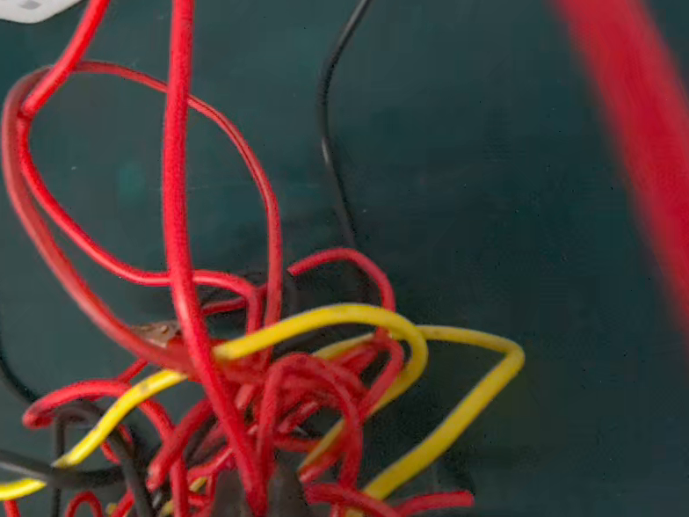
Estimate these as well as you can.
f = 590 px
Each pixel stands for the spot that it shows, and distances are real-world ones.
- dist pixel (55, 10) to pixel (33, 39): 0.8 inches.
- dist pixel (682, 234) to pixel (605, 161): 0.9 inches.
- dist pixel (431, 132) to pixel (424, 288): 1.7 inches.
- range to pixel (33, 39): 8.6 inches.
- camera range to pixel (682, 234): 6.2 inches.
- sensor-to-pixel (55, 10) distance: 8.1 inches.
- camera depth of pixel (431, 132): 6.8 inches.
